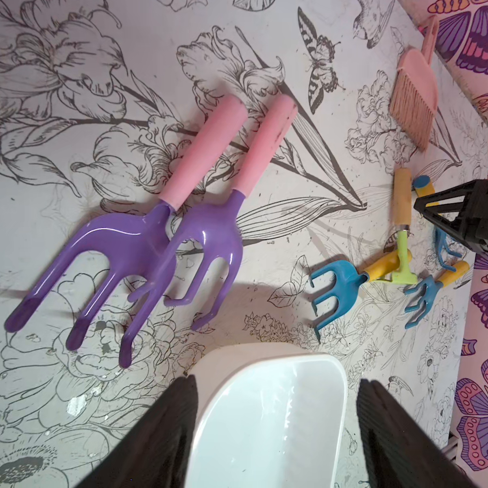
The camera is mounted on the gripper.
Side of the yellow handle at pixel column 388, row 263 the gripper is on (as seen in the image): left
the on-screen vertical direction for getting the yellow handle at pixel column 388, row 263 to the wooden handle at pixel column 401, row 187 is up
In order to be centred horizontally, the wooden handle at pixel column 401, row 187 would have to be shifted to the left.
